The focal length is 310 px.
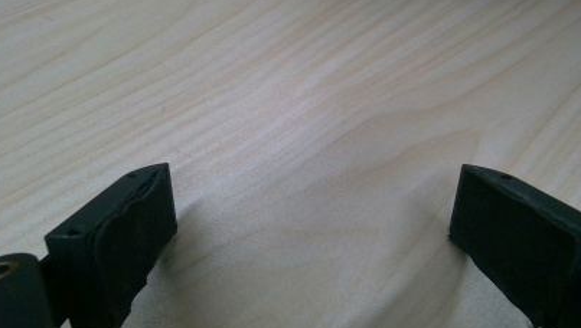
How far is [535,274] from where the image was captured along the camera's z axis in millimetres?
61

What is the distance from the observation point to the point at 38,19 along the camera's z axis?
0.471 ft

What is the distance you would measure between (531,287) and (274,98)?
0.096 metres

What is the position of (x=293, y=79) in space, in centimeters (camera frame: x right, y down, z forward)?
(0.1, -3.4, 12.8)

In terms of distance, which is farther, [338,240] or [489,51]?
[489,51]

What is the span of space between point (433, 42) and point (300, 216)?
0.325ft

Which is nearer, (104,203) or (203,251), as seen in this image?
(104,203)

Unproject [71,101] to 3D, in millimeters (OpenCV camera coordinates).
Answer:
(-87, -25, 122)

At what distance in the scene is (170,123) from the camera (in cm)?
11.7

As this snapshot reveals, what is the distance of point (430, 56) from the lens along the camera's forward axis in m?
0.134

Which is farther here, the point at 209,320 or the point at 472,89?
the point at 472,89

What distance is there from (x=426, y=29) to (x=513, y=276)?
114 millimetres

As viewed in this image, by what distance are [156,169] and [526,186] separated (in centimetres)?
8.9

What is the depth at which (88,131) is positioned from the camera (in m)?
0.115

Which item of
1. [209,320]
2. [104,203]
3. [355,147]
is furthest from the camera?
[355,147]

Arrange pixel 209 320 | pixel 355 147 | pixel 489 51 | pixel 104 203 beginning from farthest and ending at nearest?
pixel 489 51 > pixel 355 147 > pixel 209 320 > pixel 104 203

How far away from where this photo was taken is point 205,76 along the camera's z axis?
0.128m

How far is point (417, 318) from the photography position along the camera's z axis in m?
0.089

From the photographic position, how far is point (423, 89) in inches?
4.94

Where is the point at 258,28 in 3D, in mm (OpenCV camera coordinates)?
(-14, -62, 141)

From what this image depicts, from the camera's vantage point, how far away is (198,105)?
0.121 metres

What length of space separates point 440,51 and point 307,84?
0.061m

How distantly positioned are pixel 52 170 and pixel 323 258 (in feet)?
0.323
